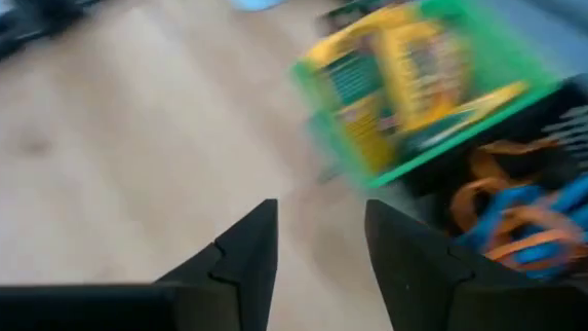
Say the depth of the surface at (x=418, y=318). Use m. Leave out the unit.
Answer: 0.074
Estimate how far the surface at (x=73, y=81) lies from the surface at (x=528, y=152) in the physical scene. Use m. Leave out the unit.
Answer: 0.598
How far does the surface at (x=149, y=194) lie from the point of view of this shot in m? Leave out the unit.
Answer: 0.432
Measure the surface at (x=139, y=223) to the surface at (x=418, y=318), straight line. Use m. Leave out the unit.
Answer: 0.412
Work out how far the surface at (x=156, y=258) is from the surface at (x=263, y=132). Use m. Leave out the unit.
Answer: 0.205
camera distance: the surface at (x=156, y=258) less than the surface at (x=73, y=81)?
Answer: yes
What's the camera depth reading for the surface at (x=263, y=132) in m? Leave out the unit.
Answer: 0.451
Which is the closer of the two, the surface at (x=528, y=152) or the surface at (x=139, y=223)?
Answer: surface at (x=528, y=152)
